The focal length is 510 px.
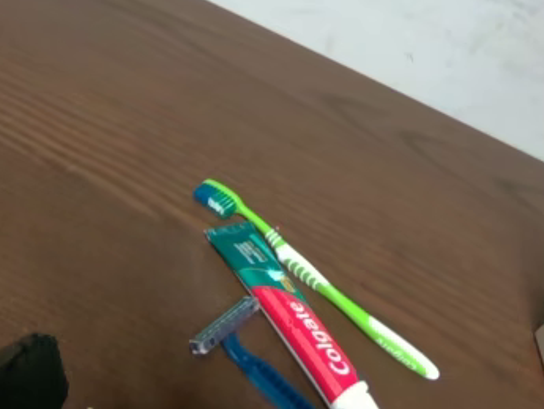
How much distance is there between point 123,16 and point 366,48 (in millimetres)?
263

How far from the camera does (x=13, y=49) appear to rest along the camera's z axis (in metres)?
0.390

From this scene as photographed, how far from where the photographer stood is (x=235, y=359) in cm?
26.0

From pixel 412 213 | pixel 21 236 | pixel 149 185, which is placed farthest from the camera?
pixel 412 213

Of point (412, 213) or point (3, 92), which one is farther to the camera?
point (412, 213)

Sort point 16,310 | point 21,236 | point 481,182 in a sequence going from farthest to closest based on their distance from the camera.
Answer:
1. point 481,182
2. point 21,236
3. point 16,310

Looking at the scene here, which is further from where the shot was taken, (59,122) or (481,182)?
(481,182)

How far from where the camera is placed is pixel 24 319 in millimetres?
243

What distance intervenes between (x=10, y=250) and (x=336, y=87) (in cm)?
36.7

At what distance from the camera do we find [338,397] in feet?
0.817

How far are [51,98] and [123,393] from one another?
22.5 centimetres

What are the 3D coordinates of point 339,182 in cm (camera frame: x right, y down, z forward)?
(5.5, -1.8, 41.2)

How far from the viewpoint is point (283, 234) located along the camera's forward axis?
344 millimetres

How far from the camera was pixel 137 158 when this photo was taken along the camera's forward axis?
0.350 m

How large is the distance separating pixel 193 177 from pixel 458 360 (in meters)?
0.208

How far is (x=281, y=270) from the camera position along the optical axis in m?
0.298

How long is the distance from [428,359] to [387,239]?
0.321 feet

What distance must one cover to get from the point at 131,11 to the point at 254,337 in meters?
0.367

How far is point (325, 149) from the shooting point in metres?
0.441

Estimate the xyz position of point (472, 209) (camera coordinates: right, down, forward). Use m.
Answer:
(0.181, 0.004, 0.454)

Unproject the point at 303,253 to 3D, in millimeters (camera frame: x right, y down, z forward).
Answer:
(21, 32, 338)

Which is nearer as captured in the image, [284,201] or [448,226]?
[284,201]

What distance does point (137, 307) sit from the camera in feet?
0.879
